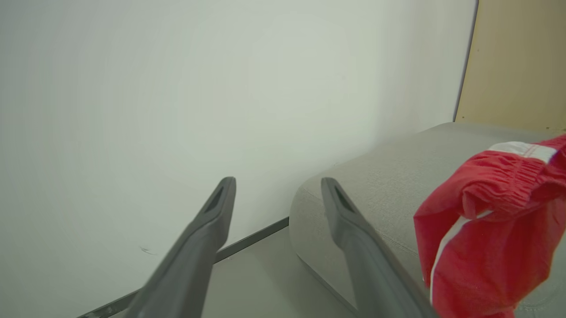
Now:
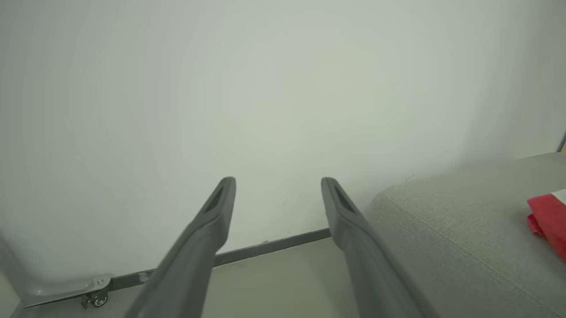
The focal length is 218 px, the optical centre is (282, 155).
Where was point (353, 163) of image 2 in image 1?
[281, 163]
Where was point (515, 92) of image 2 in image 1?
[406, 79]
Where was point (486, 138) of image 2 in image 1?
[391, 120]
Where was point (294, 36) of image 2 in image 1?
[200, 58]
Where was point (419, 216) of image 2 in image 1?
hidden
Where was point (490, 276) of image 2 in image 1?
[376, 237]
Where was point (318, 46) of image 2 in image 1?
[225, 64]
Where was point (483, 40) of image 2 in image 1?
[370, 42]
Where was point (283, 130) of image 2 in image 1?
[207, 145]
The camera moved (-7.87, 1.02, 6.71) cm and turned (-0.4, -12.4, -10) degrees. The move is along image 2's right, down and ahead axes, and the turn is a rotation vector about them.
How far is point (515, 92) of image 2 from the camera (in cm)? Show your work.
Match in image 1: (406, 79)
Lens distortion: too large to triangulate
Depth ~ 94.9 cm
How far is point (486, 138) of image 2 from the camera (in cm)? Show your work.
Match in image 1: (391, 120)
Lens distortion: too large to triangulate
Depth ~ 100.8 cm
